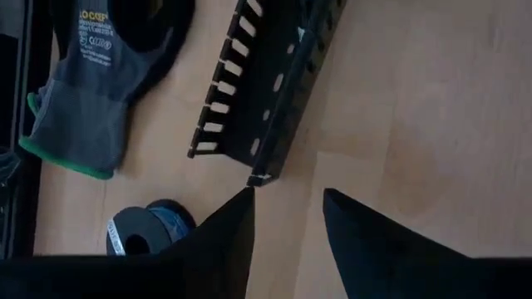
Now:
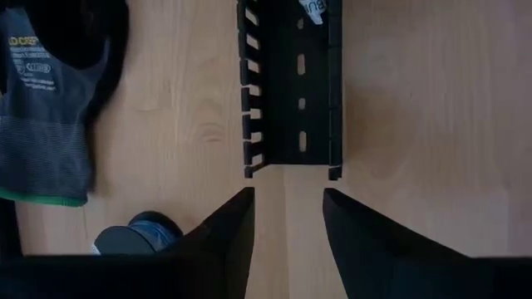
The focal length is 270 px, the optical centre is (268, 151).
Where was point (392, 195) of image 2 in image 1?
hidden
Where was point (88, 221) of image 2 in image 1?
[108, 196]
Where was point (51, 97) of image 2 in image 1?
[104, 72]
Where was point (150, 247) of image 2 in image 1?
[166, 235]
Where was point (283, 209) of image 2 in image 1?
[304, 227]
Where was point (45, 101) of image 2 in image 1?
[98, 75]
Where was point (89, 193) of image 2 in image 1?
[116, 170]
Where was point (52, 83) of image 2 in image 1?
[109, 59]
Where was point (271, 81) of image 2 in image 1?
moved
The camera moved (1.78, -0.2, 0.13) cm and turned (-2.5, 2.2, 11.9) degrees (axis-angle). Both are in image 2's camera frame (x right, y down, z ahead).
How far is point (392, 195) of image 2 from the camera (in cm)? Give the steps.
In image 1: hidden, so can't triangulate
Depth: about 16.9 cm
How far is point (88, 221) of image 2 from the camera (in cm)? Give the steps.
In image 1: (108, 196)
Lens distortion: small
With the camera's turn undone = (108, 196) rotated by (2.5, -2.2, -11.9) degrees = (107, 218)
Parallax in x = 107 - 88 = 19 px
Pixels from centre = 107 - 268 = -161 px
Depth = (focal length * move right - pixels from centre * move ahead) / parallax = (270 * 1.78 - (-161) * 0.13) / 19 = (480.6 - (-20.93)) / 19 = 501.53 / 19 = 26.4 cm
